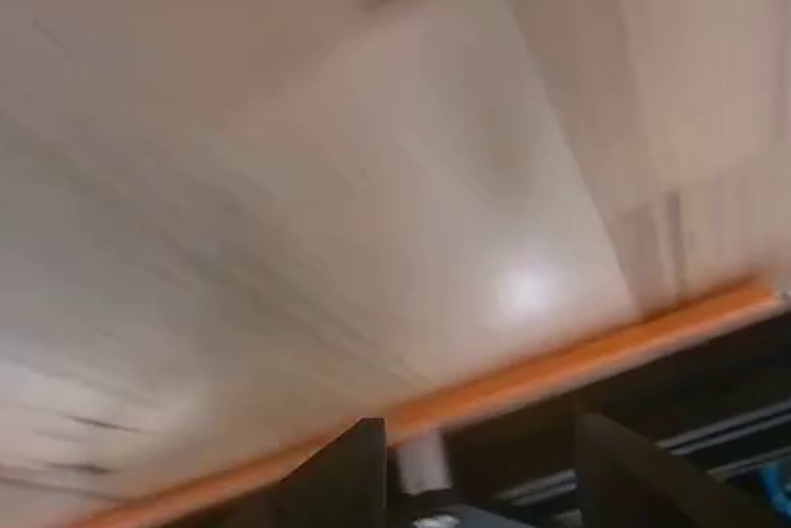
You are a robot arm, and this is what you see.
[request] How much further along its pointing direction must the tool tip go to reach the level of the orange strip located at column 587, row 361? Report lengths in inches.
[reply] 1.5
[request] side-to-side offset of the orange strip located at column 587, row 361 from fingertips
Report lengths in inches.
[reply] right by 1.0
